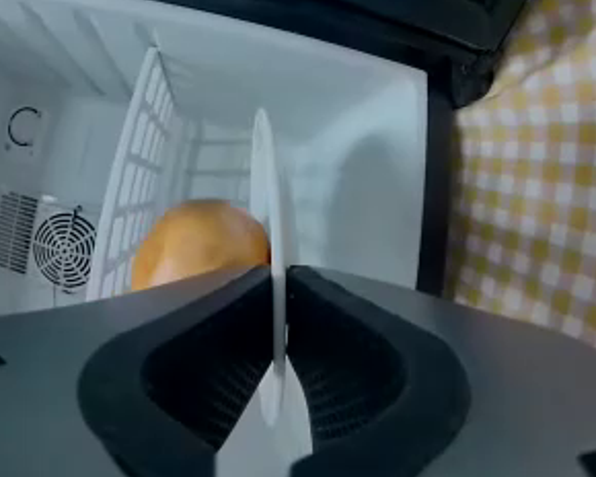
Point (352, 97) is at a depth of 21.9 centimetres.
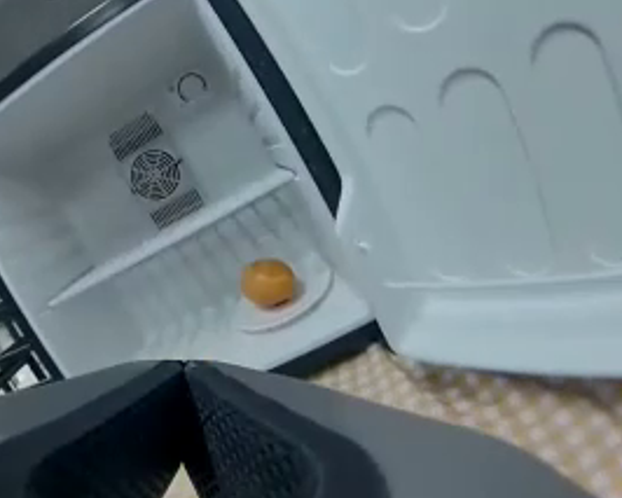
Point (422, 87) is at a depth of 23.4 centimetres.
